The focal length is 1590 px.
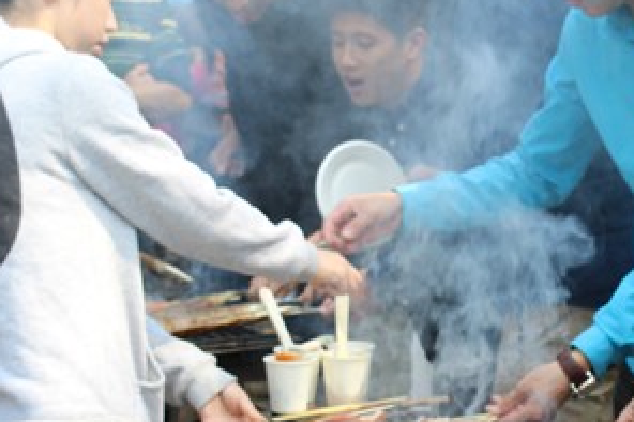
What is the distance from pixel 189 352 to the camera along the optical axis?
11.5 feet

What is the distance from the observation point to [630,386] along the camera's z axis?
3.49m

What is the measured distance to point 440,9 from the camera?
5.33 metres

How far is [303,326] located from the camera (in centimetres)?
461

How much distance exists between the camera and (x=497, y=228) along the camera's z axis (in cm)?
415

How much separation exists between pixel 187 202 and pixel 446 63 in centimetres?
204

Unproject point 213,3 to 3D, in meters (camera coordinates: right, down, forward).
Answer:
(-0.38, -0.77, 5.99)

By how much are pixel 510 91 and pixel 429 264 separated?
652 millimetres

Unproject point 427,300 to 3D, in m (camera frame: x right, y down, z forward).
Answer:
(0.32, 0.26, 4.59)

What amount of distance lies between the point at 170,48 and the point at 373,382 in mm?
1559

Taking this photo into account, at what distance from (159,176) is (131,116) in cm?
12

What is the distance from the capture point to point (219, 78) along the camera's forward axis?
6.29 meters

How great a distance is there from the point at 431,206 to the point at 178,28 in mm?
2813

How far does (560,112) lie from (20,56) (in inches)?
52.4

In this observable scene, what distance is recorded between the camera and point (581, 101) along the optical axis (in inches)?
147

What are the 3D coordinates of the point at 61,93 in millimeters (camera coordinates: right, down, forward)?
(-469, -216, 3015)

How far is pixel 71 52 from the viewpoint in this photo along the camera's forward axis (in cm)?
319

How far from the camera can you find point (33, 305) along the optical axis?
9.78 ft

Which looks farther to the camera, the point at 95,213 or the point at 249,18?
the point at 249,18
